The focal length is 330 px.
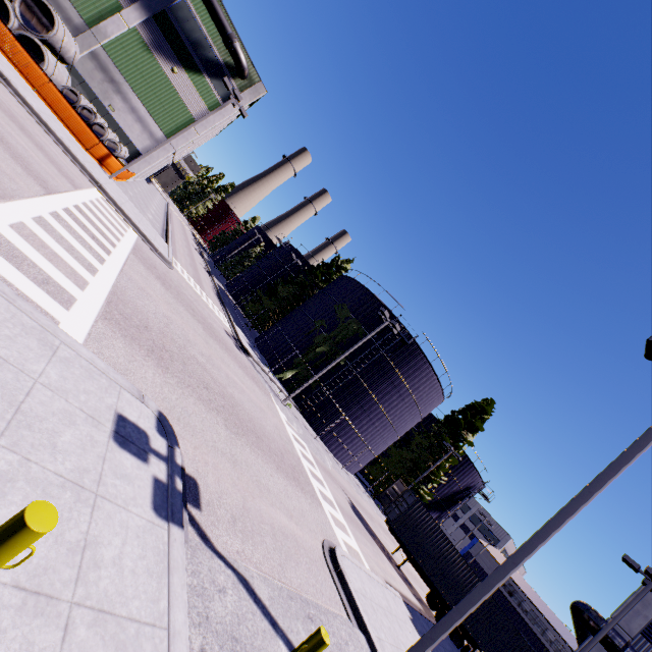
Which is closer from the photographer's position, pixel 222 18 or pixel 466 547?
pixel 222 18

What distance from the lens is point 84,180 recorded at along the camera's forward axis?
51.5 feet

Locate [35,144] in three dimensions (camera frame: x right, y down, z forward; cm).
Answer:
(-1126, -704, 1262)

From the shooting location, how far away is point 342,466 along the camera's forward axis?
30578mm

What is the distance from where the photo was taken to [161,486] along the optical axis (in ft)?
17.4

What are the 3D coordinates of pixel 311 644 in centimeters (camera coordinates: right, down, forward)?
(-18, 399, 408)

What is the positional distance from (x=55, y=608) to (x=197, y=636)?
210 cm

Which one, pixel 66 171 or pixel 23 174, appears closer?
pixel 23 174

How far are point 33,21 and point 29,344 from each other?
28.8 m

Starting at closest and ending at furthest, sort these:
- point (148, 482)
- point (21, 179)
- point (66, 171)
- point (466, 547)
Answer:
point (148, 482) < point (21, 179) < point (66, 171) < point (466, 547)

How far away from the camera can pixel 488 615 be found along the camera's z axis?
776 inches

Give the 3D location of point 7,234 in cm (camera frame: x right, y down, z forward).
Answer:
(-657, -188, 673)

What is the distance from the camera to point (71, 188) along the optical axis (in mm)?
12977

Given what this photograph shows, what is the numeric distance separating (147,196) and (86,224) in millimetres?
31165

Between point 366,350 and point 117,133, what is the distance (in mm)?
27962

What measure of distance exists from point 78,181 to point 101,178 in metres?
4.36

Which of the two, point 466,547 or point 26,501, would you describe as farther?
point 466,547

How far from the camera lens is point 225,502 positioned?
7332mm

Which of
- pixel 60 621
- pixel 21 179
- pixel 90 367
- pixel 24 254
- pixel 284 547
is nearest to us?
pixel 60 621

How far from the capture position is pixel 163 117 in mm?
27875

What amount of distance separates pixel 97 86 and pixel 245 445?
31.0 m

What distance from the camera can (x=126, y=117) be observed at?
26.9 metres

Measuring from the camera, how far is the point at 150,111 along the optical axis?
27375 mm
